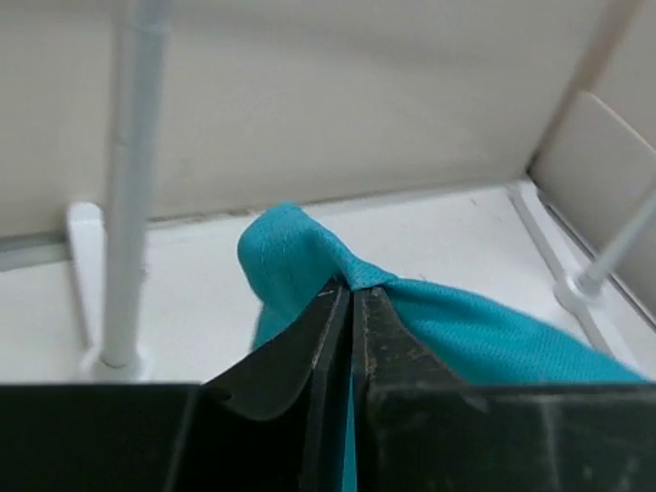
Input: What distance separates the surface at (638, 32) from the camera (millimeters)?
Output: 679 millimeters
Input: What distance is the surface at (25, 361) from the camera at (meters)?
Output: 0.464 meters
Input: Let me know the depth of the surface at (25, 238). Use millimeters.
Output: 548 millimeters
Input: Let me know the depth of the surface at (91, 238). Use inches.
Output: 21.0 inches
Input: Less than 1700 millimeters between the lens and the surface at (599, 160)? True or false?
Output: True
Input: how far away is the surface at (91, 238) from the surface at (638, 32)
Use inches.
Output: 27.0 inches
